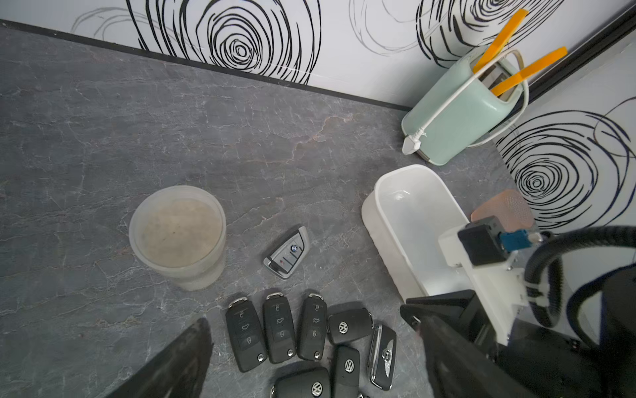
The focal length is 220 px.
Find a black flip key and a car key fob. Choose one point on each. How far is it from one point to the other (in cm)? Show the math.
Black flip key: at (347, 355), depth ≈ 27.7 cm
Car key fob: at (241, 318), depth ≈ 25.1 cm
Offset in the image plane ≈ 13.5 cm
Depth offset = 27.7 - 25.1 = 2.6 cm
Straight-line distance = √(offset in the image plane² + depth offset²) = √(13.5² + 2.6²) = 13.7 cm
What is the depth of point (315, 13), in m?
0.40
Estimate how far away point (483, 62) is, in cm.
37.5
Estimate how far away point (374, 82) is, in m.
0.54
